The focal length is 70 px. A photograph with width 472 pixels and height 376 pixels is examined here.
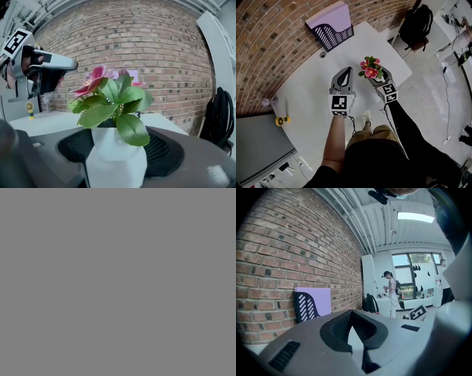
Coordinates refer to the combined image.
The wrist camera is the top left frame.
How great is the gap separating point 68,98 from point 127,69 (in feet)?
2.054

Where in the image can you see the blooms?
(94, 79)

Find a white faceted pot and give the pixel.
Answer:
(115,164)

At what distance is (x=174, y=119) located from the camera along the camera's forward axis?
497 millimetres

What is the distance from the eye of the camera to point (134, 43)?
483 mm

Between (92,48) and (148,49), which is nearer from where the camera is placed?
(148,49)

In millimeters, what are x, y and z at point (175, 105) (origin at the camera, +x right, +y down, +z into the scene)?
(501, 99, 488)

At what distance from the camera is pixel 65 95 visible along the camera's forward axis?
586mm

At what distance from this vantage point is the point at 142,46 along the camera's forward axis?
47.7cm

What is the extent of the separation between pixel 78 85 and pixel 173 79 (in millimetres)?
828

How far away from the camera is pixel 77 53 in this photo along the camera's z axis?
0.541 metres

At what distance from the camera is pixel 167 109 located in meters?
0.499

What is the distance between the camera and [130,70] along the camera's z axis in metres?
0.424

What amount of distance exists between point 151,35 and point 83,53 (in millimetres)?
646

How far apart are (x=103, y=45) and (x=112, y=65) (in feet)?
0.698

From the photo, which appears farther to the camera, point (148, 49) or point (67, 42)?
point (67, 42)

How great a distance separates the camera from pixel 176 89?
47.6cm

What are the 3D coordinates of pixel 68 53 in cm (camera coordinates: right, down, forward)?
(-51.1, -42.4, 55.1)
